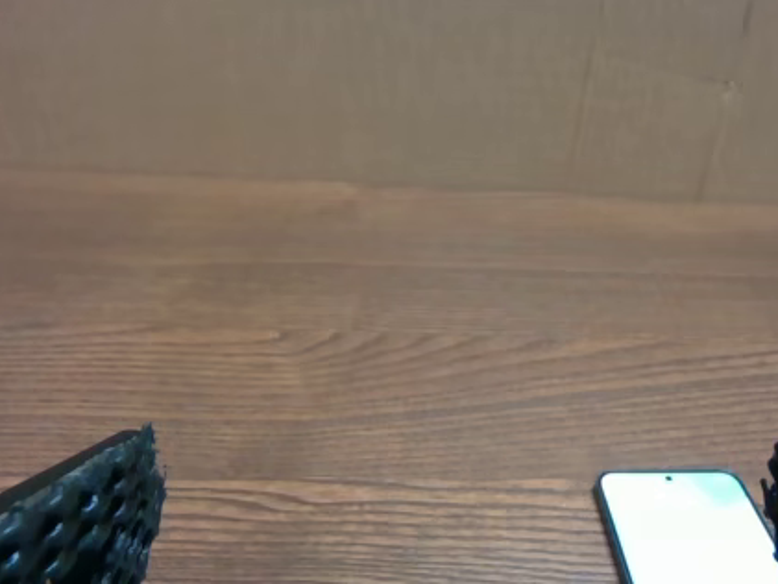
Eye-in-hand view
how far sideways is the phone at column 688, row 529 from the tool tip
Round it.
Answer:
right by 11 cm
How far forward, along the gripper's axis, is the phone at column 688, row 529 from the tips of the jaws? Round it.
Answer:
12 cm
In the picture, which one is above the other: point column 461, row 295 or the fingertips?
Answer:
point column 461, row 295
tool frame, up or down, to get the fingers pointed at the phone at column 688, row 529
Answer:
down
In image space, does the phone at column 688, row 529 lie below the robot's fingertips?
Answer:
yes
